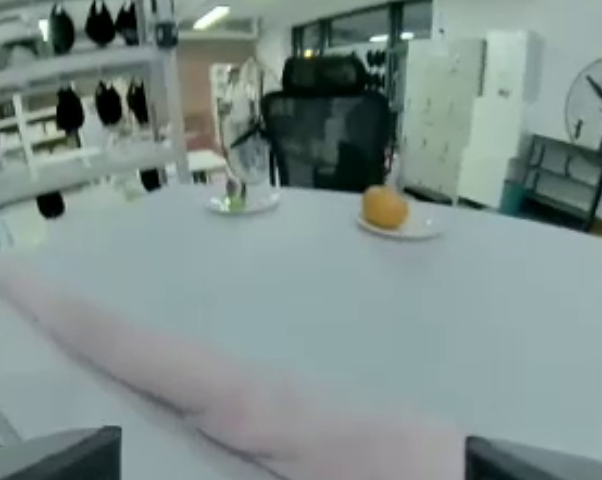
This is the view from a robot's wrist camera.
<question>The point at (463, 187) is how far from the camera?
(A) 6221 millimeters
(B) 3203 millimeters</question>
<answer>B</answer>
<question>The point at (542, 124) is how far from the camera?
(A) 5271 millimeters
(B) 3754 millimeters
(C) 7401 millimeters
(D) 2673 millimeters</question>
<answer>D</answer>
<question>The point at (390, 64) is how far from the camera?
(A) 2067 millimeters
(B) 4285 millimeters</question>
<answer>B</answer>
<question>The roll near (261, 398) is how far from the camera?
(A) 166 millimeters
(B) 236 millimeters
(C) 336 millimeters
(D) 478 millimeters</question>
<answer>B</answer>
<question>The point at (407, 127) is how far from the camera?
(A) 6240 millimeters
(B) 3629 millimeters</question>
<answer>B</answer>
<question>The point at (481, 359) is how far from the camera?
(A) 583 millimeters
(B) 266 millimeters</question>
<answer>B</answer>
